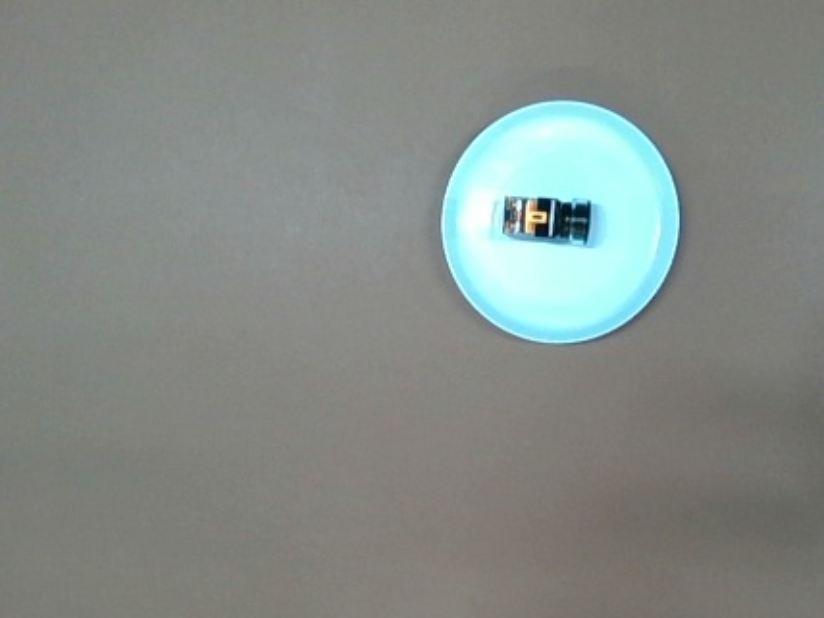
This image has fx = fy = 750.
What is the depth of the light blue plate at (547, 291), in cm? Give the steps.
Physical span ≈ 18.4 cm
Edges: (560, 103), (560, 341)
Span in the image = 341 − 103 = 238 px
Distance = focal length × physical span / span in the image = 750 × 18.4 / 238 = 58.0 cm
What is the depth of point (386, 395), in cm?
63.3
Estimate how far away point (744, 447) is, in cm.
62.1
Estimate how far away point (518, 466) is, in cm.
63.6
